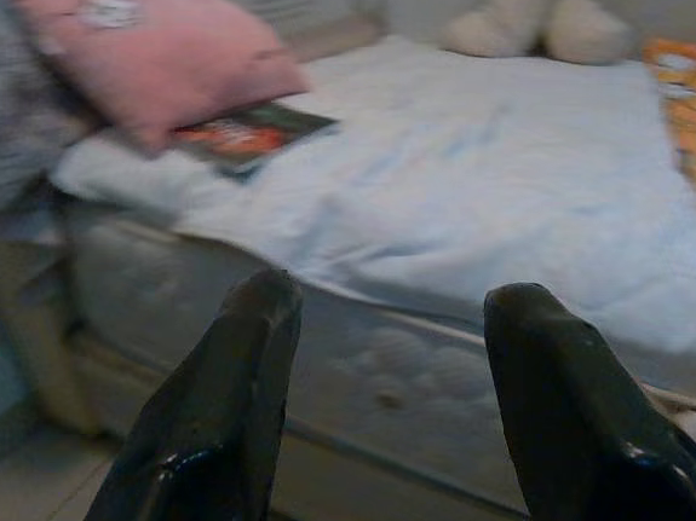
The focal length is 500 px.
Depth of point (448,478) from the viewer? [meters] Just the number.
0.583
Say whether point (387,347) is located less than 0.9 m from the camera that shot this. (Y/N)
Y.
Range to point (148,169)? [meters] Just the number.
0.642
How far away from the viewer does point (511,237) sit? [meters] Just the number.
0.513
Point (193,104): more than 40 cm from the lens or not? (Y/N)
Y.
